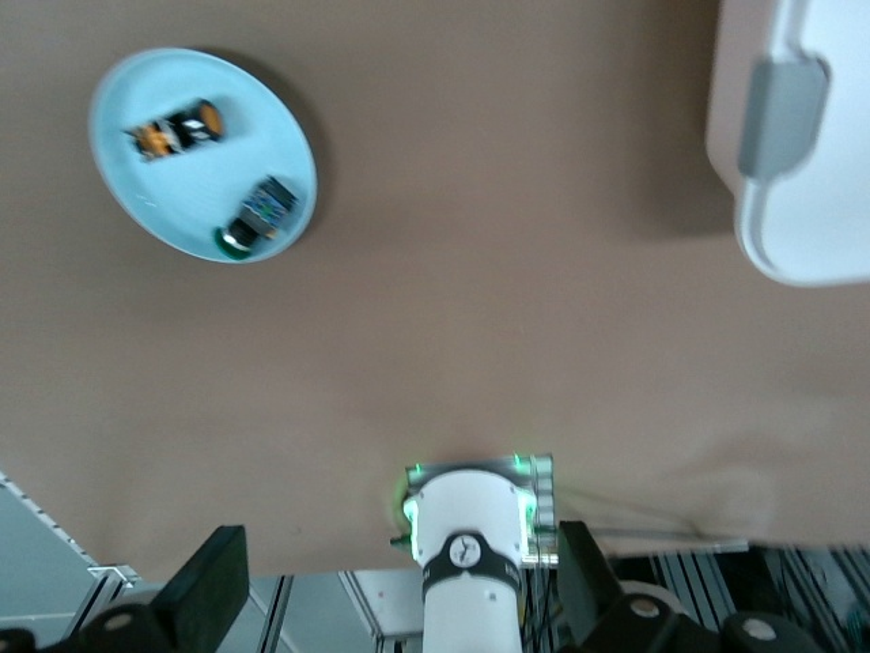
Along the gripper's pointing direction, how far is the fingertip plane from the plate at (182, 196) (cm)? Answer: 33.8 centimeters
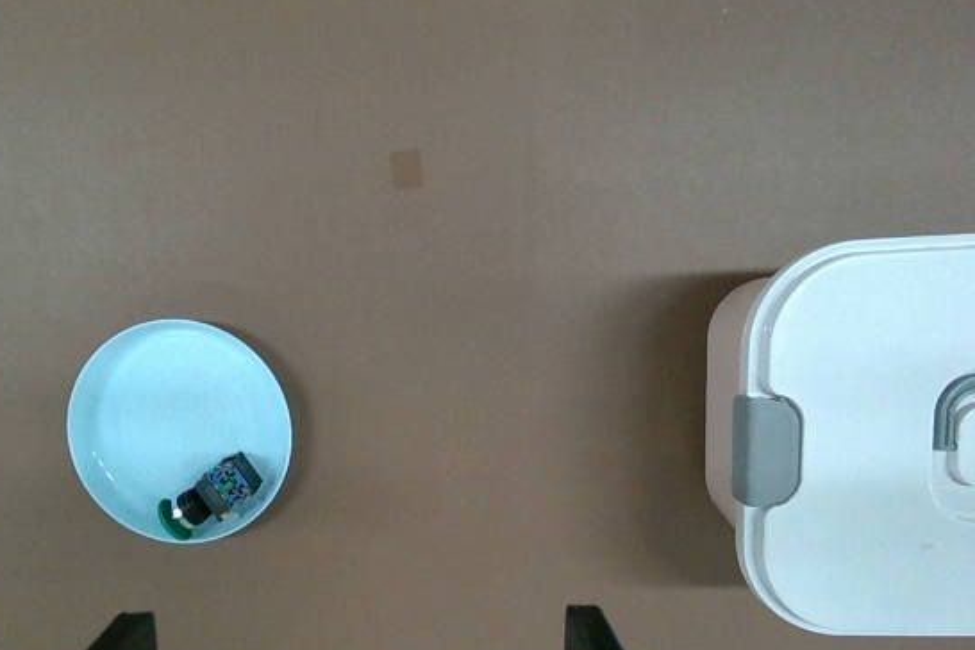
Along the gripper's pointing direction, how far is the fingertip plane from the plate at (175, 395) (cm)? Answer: 40.7 centimeters
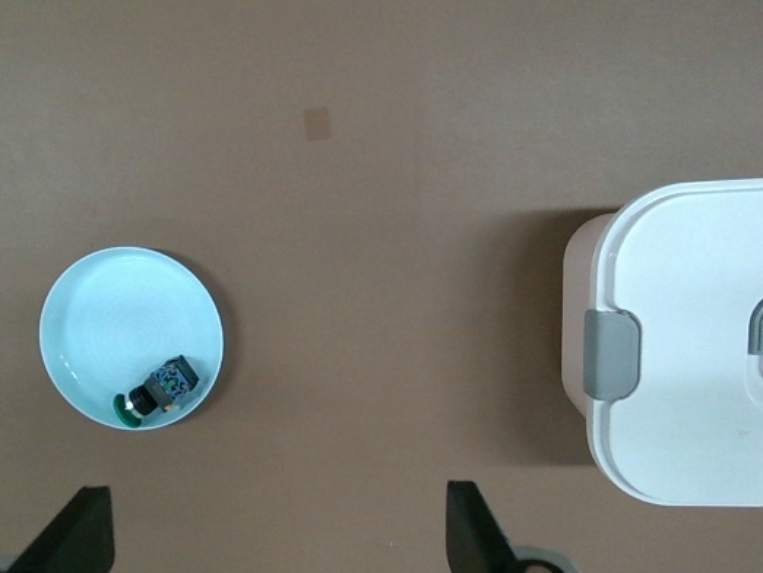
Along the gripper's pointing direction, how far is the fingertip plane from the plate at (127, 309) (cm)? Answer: 40.7 centimeters
